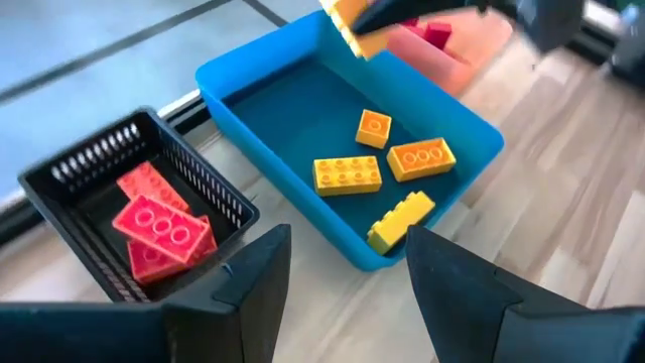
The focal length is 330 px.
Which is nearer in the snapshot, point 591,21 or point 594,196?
point 594,196

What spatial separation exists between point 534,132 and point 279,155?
32.2 cm

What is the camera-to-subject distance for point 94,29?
1576 millimetres

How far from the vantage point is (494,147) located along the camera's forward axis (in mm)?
313

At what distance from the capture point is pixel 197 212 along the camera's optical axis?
0.993 feet

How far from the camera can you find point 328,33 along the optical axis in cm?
39.5

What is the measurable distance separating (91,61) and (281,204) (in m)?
1.647

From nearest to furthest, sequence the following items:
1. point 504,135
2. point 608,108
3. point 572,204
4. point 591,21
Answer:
point 572,204, point 504,135, point 608,108, point 591,21

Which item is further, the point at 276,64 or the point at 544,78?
the point at 544,78

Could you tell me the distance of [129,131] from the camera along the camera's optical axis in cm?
29.3

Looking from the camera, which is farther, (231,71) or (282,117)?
(282,117)

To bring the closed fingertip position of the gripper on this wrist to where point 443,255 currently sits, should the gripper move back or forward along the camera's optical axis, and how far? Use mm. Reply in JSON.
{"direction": "back", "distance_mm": 28}

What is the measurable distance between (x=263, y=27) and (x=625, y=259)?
5.873 ft

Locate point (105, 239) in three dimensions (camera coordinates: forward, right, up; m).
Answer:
(0.279, -0.190, -0.047)

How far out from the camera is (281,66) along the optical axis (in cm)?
39.1

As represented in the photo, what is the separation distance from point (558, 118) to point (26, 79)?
73.72 inches

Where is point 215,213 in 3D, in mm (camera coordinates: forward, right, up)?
(304, -102, -27)

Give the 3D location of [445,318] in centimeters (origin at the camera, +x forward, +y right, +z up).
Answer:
(8.0, 3.0, -3.3)

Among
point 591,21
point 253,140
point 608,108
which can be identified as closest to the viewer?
point 253,140

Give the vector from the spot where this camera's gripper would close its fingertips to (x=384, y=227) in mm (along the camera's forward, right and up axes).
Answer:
(176, 42, -18)

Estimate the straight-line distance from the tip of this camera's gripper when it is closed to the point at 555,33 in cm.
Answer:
18.2

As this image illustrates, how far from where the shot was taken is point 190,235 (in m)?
0.249

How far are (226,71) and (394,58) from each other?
179 mm

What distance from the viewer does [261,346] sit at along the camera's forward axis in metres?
0.073

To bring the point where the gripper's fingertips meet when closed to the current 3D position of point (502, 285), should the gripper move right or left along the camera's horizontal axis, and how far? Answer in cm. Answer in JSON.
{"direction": "right", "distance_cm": 2.6}

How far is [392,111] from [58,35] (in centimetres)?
186.0

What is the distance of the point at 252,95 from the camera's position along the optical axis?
38.0 centimetres
